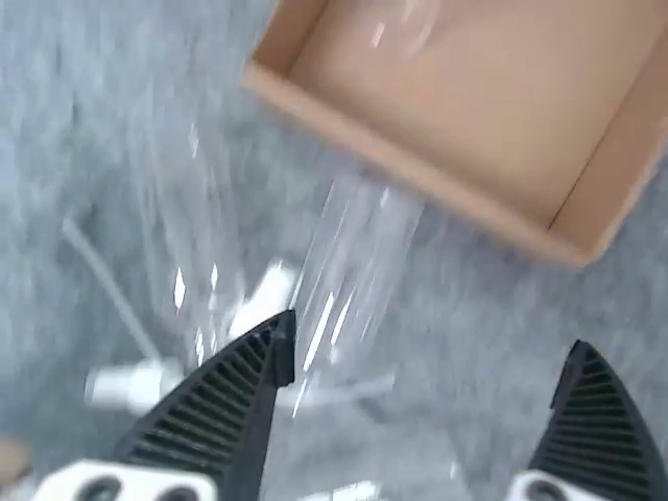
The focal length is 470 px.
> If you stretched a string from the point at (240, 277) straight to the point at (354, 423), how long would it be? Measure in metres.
approx. 0.09 meters
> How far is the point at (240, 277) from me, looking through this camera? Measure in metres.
approx. 0.24 meters
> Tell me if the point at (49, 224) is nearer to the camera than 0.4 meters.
yes
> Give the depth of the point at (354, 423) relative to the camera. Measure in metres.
approx. 0.24 meters
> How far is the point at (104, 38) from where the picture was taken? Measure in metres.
approx. 0.25 meters
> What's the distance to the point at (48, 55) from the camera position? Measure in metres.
approx. 0.25 meters
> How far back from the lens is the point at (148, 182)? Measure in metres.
approx. 0.24 meters
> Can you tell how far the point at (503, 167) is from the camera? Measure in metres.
approx. 0.24 meters
